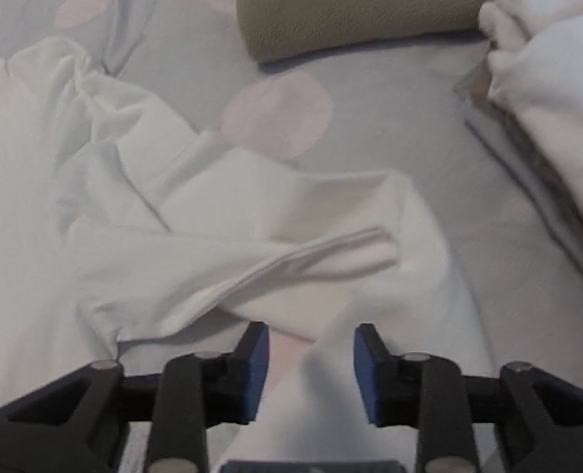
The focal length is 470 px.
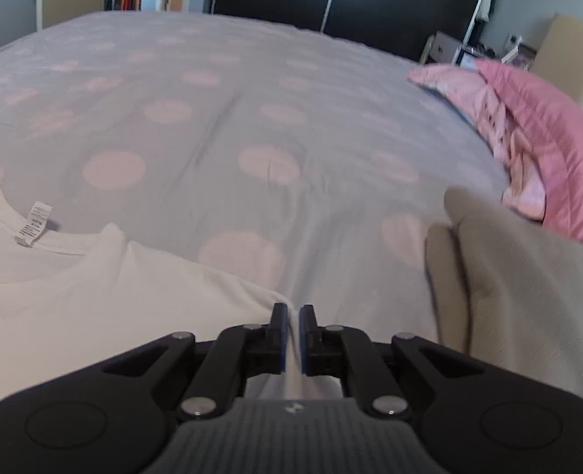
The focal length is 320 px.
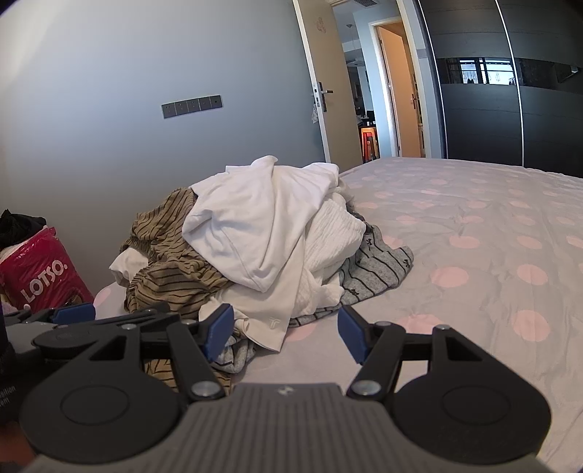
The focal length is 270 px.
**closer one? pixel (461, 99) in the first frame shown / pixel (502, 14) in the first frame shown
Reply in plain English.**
It's pixel (502, 14) in the first frame shown.

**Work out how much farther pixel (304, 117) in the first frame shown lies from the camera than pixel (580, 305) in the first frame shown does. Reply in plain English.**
It's 7.7 centimetres deeper.

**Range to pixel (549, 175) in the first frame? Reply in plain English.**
I'd say 23.0 centimetres.

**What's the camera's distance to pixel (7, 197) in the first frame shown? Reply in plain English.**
That's 31.6 centimetres.

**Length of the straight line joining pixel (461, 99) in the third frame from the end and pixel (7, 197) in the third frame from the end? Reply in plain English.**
That's roughly 33.2 centimetres.

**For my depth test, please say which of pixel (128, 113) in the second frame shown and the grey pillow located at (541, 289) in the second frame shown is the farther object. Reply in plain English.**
Pixel (128, 113) in the second frame shown is the farther one.

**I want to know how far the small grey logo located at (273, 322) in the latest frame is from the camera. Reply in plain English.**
Estimated at 38.0 centimetres.

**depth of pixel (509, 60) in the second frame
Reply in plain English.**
About 112.5 centimetres.

